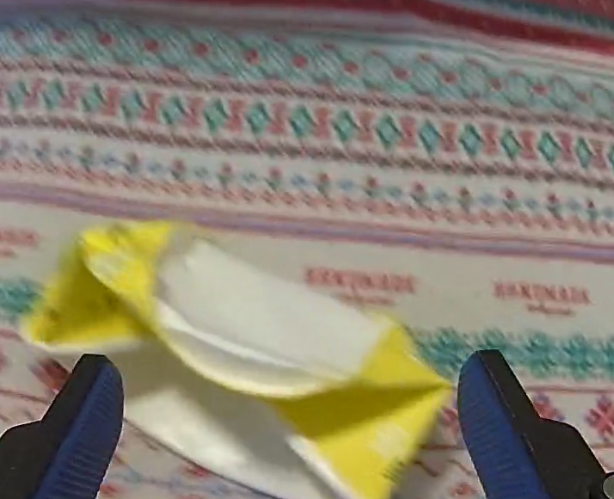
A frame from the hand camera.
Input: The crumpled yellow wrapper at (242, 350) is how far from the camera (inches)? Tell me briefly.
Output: Looks like 6.5 inches.
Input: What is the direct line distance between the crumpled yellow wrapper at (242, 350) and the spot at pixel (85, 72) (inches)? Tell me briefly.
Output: Roughly 6.4 inches.
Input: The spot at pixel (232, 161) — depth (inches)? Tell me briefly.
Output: Estimated at 9.9 inches.
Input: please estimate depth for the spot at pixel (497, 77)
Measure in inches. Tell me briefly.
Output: 10.7 inches, roughly.
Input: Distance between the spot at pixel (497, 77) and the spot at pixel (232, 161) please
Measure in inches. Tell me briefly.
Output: ~4.9 inches
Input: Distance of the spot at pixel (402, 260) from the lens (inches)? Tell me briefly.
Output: 9.3 inches or so.
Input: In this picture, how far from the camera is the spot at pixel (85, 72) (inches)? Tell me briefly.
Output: Estimated at 10.3 inches.
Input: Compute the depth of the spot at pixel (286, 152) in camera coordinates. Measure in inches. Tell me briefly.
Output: 10.0 inches or so.
